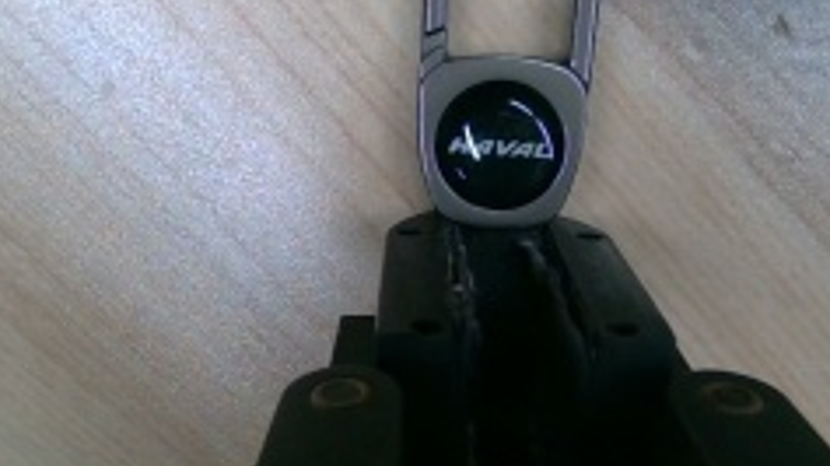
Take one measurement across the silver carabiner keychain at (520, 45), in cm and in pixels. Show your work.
Physical size ≈ 2.2 cm
Edges: (421, 41), (592, 48)
Apparent size = √((592 - 421)² + (48 - 41)²) = 171 px
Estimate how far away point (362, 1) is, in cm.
9.6
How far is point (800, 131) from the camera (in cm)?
10.0
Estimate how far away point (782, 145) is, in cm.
10.1
